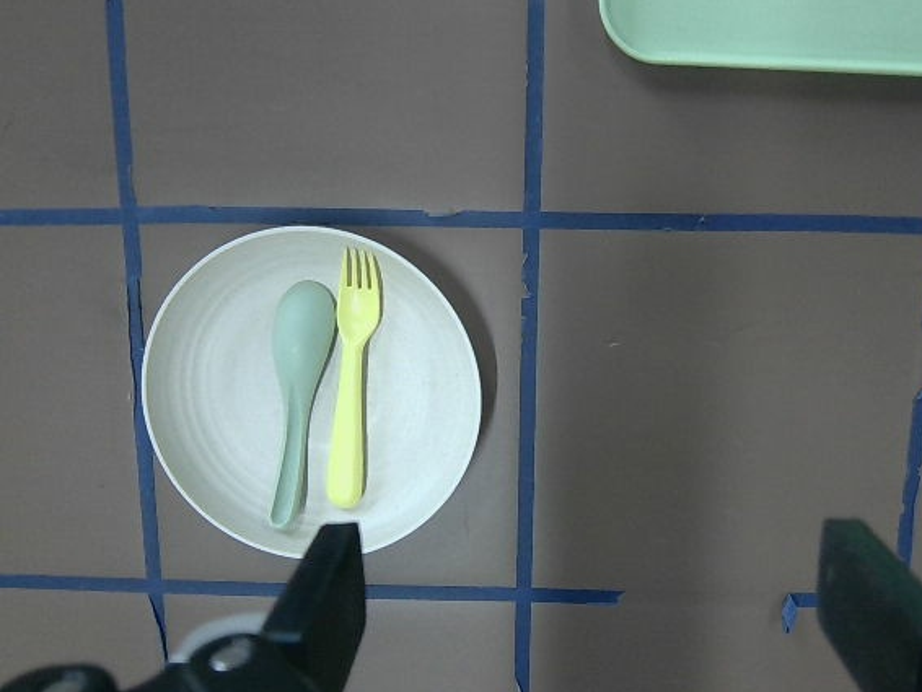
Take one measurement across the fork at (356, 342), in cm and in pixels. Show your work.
True size: about 15.6 cm
Edges: (347, 507), (362, 250)
Size in the image = sqrt((362 - 347)^2 + (507 - 250)^2) = 257 px
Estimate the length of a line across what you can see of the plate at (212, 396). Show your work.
True size: about 19.7 cm
Edges: (142, 391), (479, 391)
Size in the image = 479 - 142 = 337 px
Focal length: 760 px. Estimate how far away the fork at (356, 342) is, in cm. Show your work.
Distance = focal length * true size / size in the image = 760 * 15.6 / 257 = 46.1 cm
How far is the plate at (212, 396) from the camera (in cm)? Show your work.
Distance = focal length * true size / size in the image = 760 * 19.7 / 337 = 44.4 cm
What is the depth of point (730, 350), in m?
0.459
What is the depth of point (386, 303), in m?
0.453
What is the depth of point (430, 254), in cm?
45.4
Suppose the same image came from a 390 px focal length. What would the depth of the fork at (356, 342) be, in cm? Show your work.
Distance = focal length * true size / size in the image = 390 * 15.6 / 257 = 23.7 cm
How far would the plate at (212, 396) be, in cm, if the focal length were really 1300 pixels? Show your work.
Distance = focal length * true size / size in the image = 1300 * 19.7 / 337 = 76.0 cm
